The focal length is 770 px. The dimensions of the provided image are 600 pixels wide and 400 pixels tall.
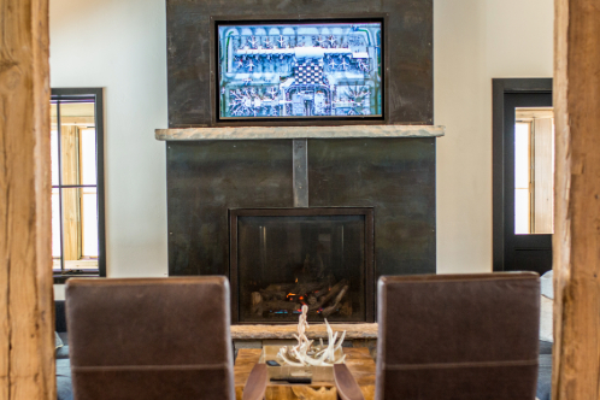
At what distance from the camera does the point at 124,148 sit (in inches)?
245

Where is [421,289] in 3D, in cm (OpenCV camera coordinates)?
(36, 27, 230)

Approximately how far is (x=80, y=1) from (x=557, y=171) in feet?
15.5

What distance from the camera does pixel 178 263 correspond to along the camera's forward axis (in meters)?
5.88

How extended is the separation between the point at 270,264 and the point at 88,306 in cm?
370

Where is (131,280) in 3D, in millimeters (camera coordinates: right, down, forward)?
(-508, 242, 2298)

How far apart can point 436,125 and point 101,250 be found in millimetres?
2832

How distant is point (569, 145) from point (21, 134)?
172 centimetres

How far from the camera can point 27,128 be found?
7.96 ft

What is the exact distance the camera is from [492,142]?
20.4 ft

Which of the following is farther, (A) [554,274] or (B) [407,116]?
(B) [407,116]

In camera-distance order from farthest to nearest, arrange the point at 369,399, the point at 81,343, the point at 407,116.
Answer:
the point at 407,116, the point at 369,399, the point at 81,343

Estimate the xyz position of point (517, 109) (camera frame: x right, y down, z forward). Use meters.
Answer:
(1.73, -0.72, 6.28)

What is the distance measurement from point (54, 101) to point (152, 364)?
4.47 meters

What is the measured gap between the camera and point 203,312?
226 centimetres

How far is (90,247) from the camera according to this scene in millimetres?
6290

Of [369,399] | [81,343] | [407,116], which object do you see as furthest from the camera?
[407,116]

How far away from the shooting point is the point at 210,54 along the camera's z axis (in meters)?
5.88

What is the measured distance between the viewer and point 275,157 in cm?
588

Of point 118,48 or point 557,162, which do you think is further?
point 118,48

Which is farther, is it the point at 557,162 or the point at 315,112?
the point at 315,112

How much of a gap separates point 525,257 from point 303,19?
2.58 metres

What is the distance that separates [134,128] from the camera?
622 cm
